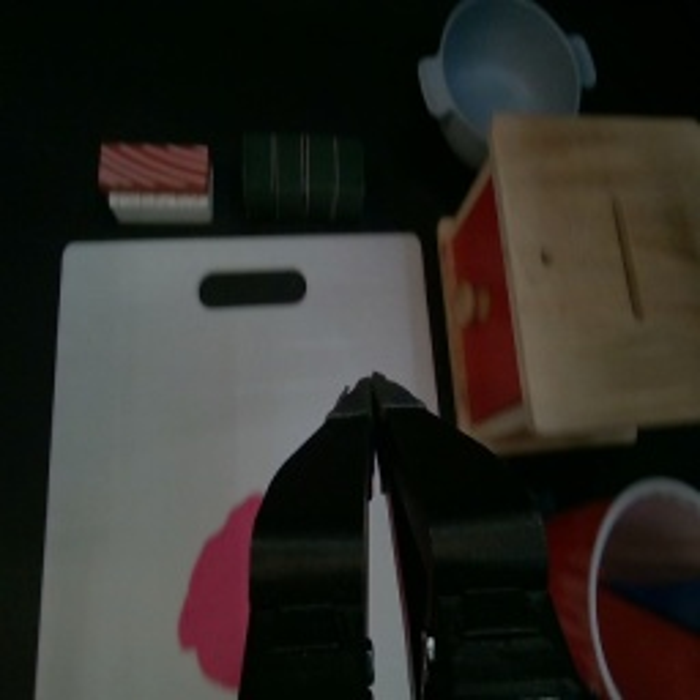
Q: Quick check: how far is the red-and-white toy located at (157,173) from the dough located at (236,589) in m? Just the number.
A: 0.242
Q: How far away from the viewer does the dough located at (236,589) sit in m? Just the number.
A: 0.298
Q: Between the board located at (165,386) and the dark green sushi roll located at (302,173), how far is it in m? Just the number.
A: 0.166
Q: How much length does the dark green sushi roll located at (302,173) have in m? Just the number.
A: 0.101
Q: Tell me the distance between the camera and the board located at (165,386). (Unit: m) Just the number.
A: 0.322
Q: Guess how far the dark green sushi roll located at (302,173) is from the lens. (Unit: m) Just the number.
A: 0.350
